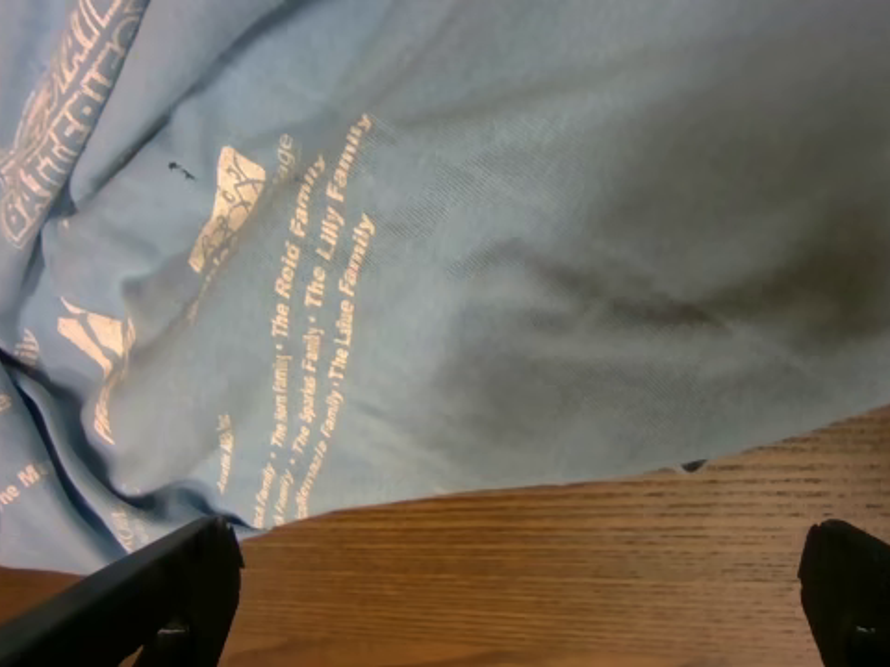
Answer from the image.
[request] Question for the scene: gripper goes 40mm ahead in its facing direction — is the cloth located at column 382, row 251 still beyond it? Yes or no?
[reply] yes
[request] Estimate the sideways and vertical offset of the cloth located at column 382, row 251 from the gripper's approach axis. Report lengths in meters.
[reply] It's 0.035m to the left and 0.026m up.
